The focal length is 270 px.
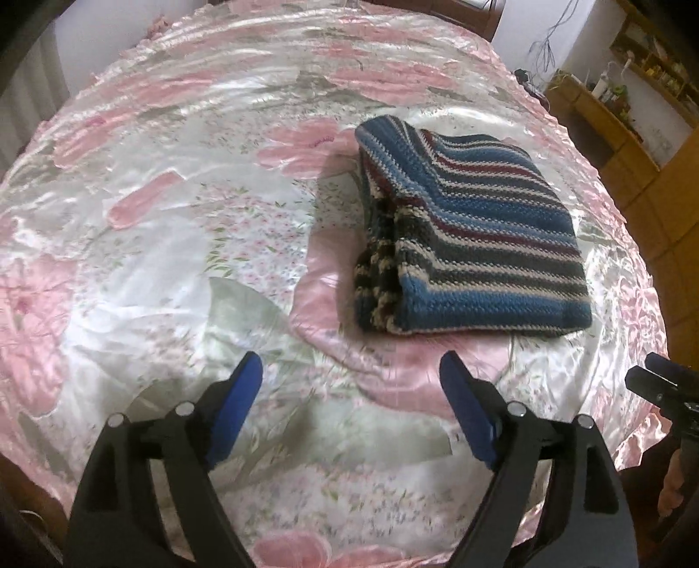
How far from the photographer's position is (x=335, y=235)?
0.26m

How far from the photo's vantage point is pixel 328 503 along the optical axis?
0.15m

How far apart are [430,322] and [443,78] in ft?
2.44

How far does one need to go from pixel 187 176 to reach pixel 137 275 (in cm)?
13.7

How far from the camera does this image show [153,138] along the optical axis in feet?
0.89

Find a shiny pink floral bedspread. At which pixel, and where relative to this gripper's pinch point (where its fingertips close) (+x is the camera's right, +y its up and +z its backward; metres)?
[174,219], offset (-0.178, 0.104, -0.093)

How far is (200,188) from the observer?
0.819ft

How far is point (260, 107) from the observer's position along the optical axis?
1.147 ft

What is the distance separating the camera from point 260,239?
23.7 cm

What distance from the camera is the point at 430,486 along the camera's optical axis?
0.540 ft

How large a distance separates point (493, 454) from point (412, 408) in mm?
137

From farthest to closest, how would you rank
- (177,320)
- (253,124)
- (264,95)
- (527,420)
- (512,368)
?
(264,95), (253,124), (512,368), (177,320), (527,420)

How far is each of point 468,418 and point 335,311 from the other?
0.15 m

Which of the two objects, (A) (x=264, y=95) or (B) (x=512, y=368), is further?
(A) (x=264, y=95)

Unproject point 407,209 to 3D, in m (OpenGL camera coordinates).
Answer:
(0.041, 0.057, -0.187)

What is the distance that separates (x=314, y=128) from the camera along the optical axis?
1.138 feet

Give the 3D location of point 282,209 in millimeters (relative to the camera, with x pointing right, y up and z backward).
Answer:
(-70, 80, -260)

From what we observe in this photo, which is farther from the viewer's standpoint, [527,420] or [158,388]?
[158,388]
